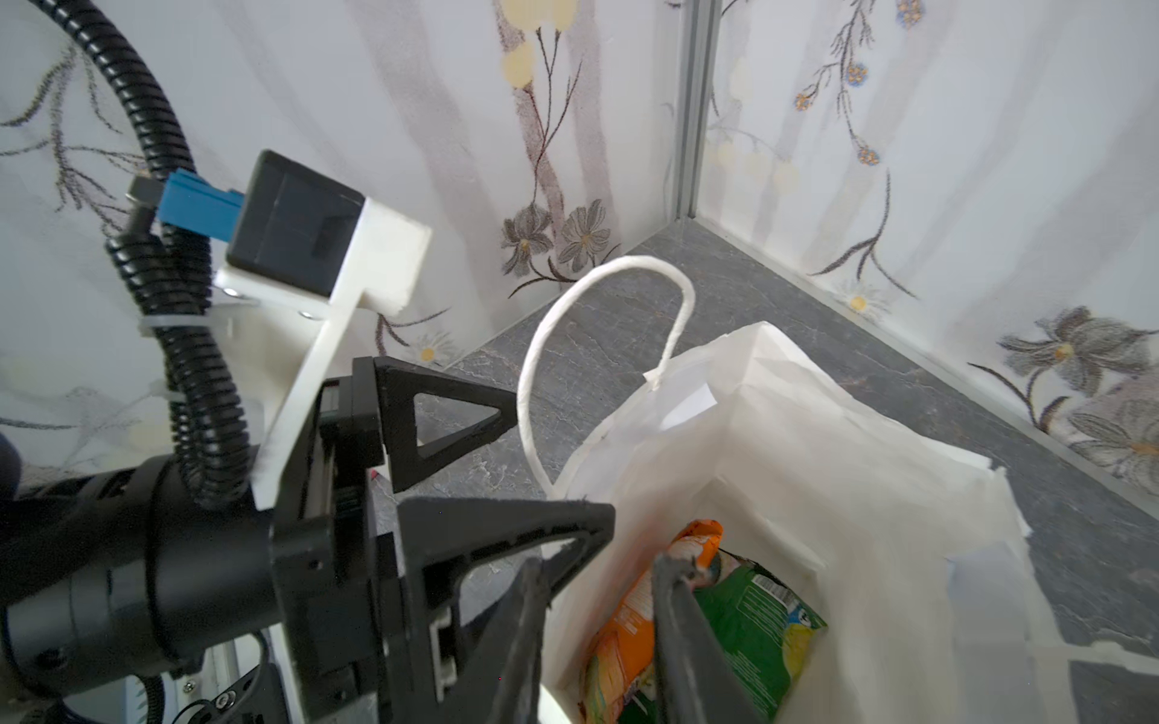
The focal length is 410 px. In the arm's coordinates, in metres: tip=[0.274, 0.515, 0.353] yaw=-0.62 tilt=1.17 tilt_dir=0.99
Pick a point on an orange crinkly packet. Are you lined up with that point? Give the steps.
Orange crinkly packet: pixel (626, 632)
Spot straight below the gripper: (626, 667)
Gap right in the image ≈ 0.001 m
Gap up in the image ≈ 0.018 m
Image right, in the arm's axes = (cos(yaw), sin(yaw)) = (cos(-0.62), sin(-0.62)) = (0.814, -0.581)
Image up, in the arm's axes = (-sin(yaw), cos(yaw)) = (0.581, 0.814)
Move = gap right × image right + gap up × image up = 0.001 × (0.814, -0.581) + 0.018 × (0.581, 0.814) = (0.011, 0.014) m
New position = tip + move = (0.274, 0.515) + (0.011, 0.014) = (0.285, 0.529) m
Length of the move = √(0.011² + 0.014²) = 0.018 m
Lined up (within 0.02 m)? 0.018 < 0.02, so yes
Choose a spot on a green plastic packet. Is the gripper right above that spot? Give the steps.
Green plastic packet: pixel (762, 620)
Spot straight below the gripper: (626, 667)
Gap right in the image ≈ 0.106 m
Gap up in the image ≈ 0.029 m
Image right, in the arm's axes = (cos(yaw), sin(yaw)) = (cos(-0.62), sin(-0.62)) = (0.814, -0.581)
Image up, in the arm's axes = (-sin(yaw), cos(yaw)) = (0.581, 0.814)
Move = gap right × image right + gap up × image up = 0.106 × (0.814, -0.581) + 0.029 × (0.581, 0.814) = (0.103, -0.038) m
New position = tip + move = (0.274, 0.515) + (0.103, -0.038) = (0.377, 0.477) m
Length of the move = √(0.103² + (-0.038)²) = 0.110 m
Lined up (within 0.02 m)? 0.110 ≥ 0.02, so no
